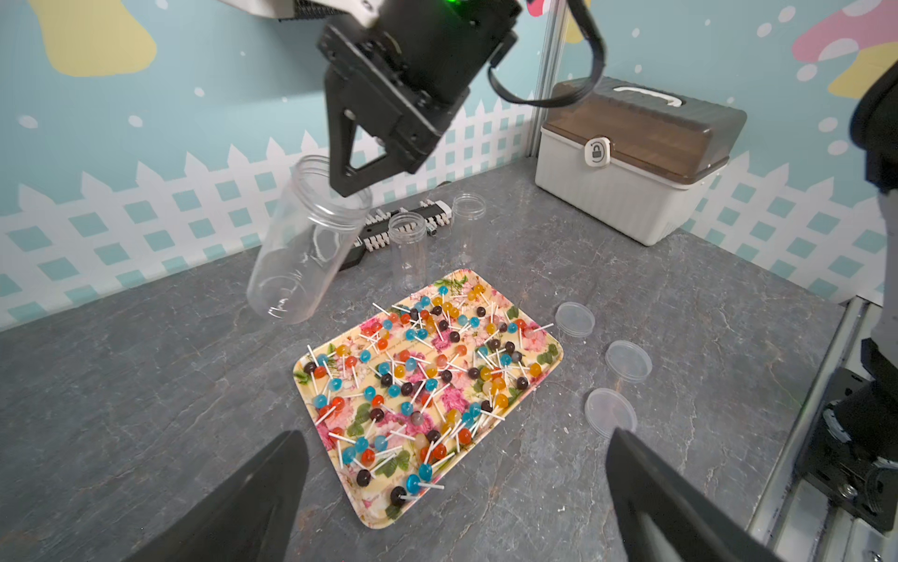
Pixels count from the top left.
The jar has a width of 5.4 cm.
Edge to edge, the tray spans 20.7 cm.
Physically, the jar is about 10.4 cm in length.
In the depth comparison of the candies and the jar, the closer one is the jar.
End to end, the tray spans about 29.7 cm.
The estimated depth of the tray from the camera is 28.9 cm.
